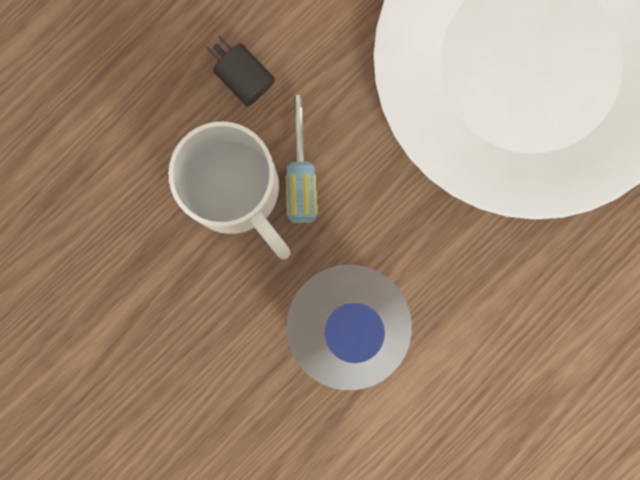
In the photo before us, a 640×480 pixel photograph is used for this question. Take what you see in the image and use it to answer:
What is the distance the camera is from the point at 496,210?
2.659 feet

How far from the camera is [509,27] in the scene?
0.836 meters

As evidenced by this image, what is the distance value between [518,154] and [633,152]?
8.8 centimetres

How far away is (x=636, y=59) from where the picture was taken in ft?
2.725

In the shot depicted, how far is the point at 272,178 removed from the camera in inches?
29.55

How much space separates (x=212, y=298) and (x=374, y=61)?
223 mm

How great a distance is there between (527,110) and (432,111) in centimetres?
7.5

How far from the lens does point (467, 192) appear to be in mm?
813

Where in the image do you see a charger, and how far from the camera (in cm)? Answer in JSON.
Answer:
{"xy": [242, 72], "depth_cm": 81.2}

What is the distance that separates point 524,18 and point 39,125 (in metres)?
0.393

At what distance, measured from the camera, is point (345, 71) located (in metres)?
0.838

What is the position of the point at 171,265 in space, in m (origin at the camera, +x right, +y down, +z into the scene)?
(-0.117, 0.020, 0.830)

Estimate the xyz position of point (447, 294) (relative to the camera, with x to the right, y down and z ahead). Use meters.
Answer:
(0.100, 0.043, 0.828)

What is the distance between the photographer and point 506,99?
832 millimetres

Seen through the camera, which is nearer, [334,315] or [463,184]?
[334,315]

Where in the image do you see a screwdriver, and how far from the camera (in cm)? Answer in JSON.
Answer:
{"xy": [300, 177], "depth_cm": 81.1}

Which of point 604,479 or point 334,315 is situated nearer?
point 334,315

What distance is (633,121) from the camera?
825 mm
